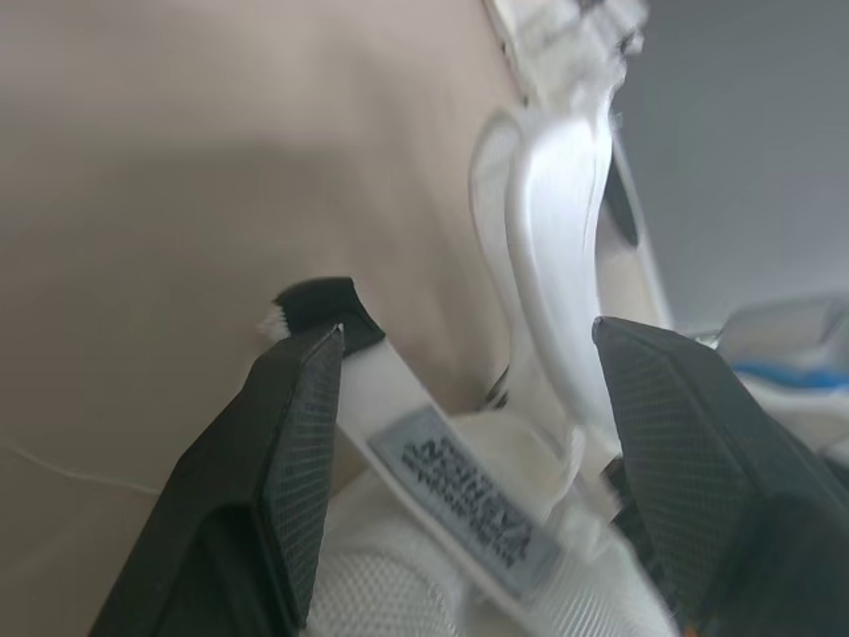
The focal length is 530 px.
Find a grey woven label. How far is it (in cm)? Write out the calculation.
Position in the image: (419, 450)
Edge pixels: (395, 423), (542, 582)
Size in the image = sqrt((542 - 395)^2 + (582 - 423)^2) = 217 px
Real size: about 3.7 cm
Distance = focal length * real size / size in the image = 530 * 3.7 / 217 = 9.0 cm
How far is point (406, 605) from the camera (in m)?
0.08
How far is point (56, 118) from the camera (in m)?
0.08
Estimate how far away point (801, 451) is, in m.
0.06
